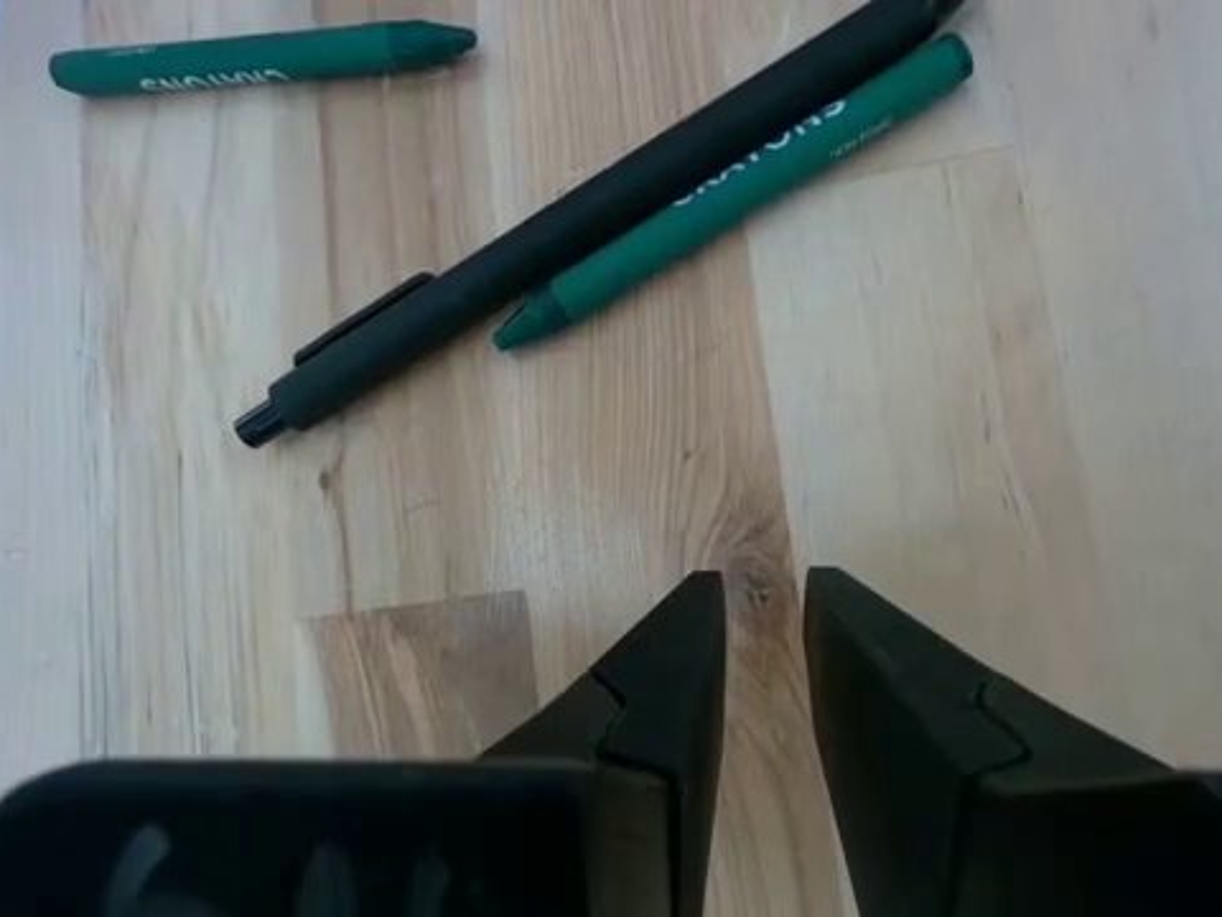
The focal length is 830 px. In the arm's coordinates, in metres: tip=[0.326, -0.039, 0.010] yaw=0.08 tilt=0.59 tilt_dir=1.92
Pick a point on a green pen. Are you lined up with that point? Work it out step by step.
Green pen: pixel (372, 49)
Where the gripper would land: (781, 615)
Offset right in the picture ≈ -0.071 m
Offset up in the picture ≈ 0.102 m
Picture right, in the arm's axes = (cos(yaw), sin(yaw)) = (cos(0.08), sin(0.08)) = (0.997, 0.080)
Picture up, in the arm's axes = (-sin(yaw), cos(yaw)) = (-0.080, 0.997)
Move = offset right * picture right + offset up * picture up = -0.071 * (0.997, 0.080) + 0.102 * (-0.080, 0.997) = (-0.079, 0.096) m
Goal = tip + move = (0.326, -0.039) + (-0.079, 0.096) = (0.247, 0.057) m
Length of the move = sqrt((-0.079)^2 + 0.096^2) = 0.124 m
Lined up (within 0.02 m)? 0.124 >= 0.02, so no
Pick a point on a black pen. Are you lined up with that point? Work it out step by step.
Black pen: pixel (428, 309)
Where the gripper would land: (781, 615)
Offset right in the picture ≈ -0.057 m
Offset up in the picture ≈ 0.051 m
Picture right, in the arm's axes = (cos(yaw), sin(yaw)) = (cos(0.08), sin(0.08)) = (0.997, 0.080)
Picture up, in the arm's axes = (-sin(yaw), cos(yaw)) = (-0.080, 0.997)
Move = offset right * picture right + offset up * picture up = -0.057 * (0.997, 0.080) + 0.051 * (-0.080, 0.997) = (-0.061, 0.046) m
Goal = tip + move = (0.326, -0.039) + (-0.061, 0.046) = (0.265, 0.007) m
Length of the move = sqrt((-0.061)^2 + 0.046^2) = 0.076 m
Lined up (within 0.02 m)? 0.076 >= 0.02, so no
